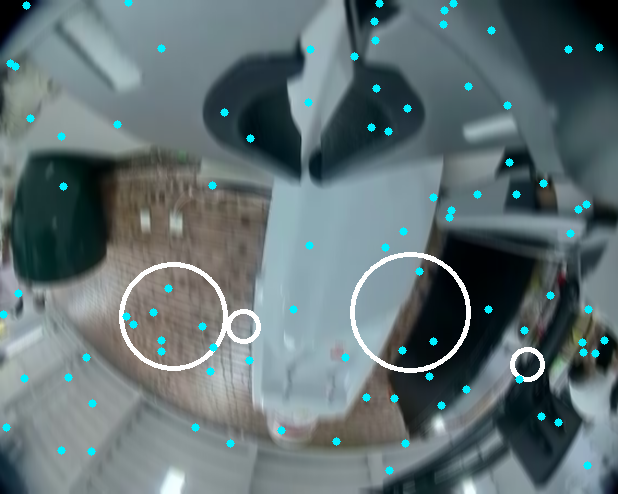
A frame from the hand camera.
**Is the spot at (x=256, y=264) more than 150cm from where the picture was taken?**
no

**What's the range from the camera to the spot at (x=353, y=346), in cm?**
34.0

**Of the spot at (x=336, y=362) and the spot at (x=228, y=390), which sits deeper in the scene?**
spot at (x=228, y=390)

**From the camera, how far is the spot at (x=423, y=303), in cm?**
68.1

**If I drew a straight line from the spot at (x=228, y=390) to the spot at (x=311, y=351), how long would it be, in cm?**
107.6

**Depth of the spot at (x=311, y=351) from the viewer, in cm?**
34.6

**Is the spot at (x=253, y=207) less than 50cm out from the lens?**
no

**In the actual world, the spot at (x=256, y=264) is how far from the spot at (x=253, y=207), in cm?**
24.5

